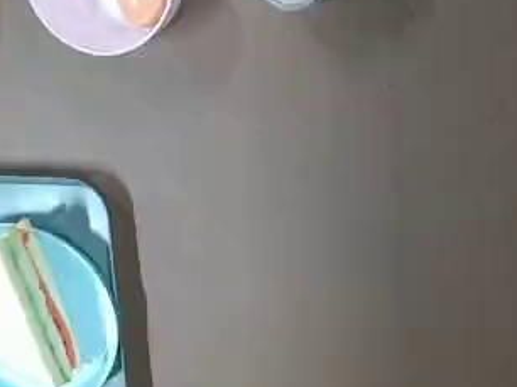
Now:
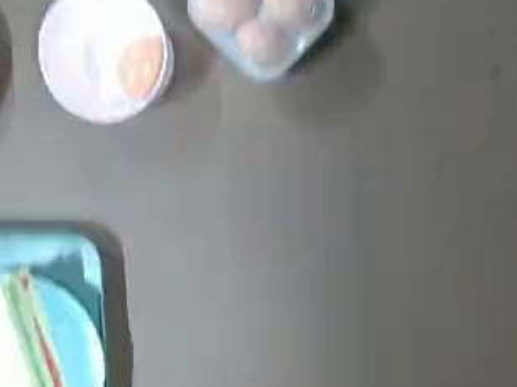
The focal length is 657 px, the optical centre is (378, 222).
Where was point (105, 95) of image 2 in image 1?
[103, 22]
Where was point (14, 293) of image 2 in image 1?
[13, 250]
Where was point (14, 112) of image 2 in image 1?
[0, 39]
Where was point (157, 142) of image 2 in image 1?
[167, 79]
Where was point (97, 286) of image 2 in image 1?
[105, 239]
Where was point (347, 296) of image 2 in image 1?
[382, 258]
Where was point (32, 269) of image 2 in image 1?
[32, 221]
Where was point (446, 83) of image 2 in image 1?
[508, 17]
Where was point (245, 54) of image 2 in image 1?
out of view
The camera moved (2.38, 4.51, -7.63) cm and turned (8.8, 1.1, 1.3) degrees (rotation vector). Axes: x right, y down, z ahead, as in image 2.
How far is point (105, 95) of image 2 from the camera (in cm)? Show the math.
Same point in image 1: (103, 22)
Lens distortion: small
Corrected for the turn = (103, 22) rotated by (-8.8, -1.1, -1.3) degrees = (94, 133)
Disparity in y = 133 - 95 = 38 px
Pixels from centre = 133 - 222 = -89 px
Depth = (focal length * move down - pixels from centre * move ahead) / disparity = (657 * 4.51 - (-89) * (-7.63)) / 38 = (2963.07 - 679.07) / 38 = 2284 / 38 = 60.1 cm
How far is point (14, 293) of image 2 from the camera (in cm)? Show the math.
Same point in image 1: (13, 250)
Lens distortion: small
Corrected for the turn = (13, 250) rotated by (-8.8, -1.1, -1.3) degrees = (-9, 362)
Disparity in y = 362 - 293 = 69 px
Pixels from centre = 362 - 222 = 140 px
Depth = (focal length * move down - pixels from centre * move ahead) / disparity = (657 * 4.51 - 140 * (-7.63)) / 69 = (2963.07 - (-1068.2)) / 69 = 4031.27 / 69 = 58.4 cm
